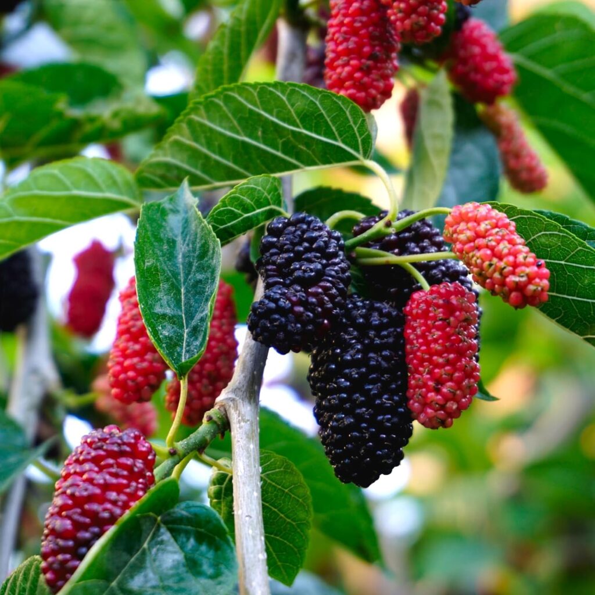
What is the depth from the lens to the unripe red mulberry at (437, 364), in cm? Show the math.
Edge pixels: (441, 283), (443, 428)
Actual span parallel to the image plane ≈ 2.4 cm
Apparent span = sqrt((443 - 441)^2 + (428 - 283)^2) = 145 px
Focal length ≈ 1390 px
Distance = focal length * actual span / apparent span = 1390 * 2.4 / 145 = 23.0 cm
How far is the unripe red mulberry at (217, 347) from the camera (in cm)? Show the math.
Edge pixels: (232, 286), (169, 411)
Actual span parallel to the image plane ≈ 2.6 cm
Apparent span = sqrt((232 - 169)^2 + (411 - 286)^2) = 140 px
Distance = focal length * actual span / apparent span = 1390 * 2.6 / 140 = 25.8 cm
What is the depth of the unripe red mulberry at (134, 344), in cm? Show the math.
Edge pixels: (128, 280), (148, 401)
Actual span parallel to the image plane ≈ 2.2 cm
Apparent span = sqrt((148 - 128)^2 + (401 - 280)^2) = 123 px
Distance = focal length * actual span / apparent span = 1390 * 2.2 / 123 = 24.9 cm
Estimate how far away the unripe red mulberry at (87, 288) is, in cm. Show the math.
Edge pixels: (99, 241), (82, 337)
Actual span parallel to the image plane ≈ 3.0 cm
Apparent span = sqrt((99 - 82)^2 + (337 - 241)^2) = 97 px
Distance = focal length * actual span / apparent span = 1390 * 3.0 / 97 = 43.0 cm
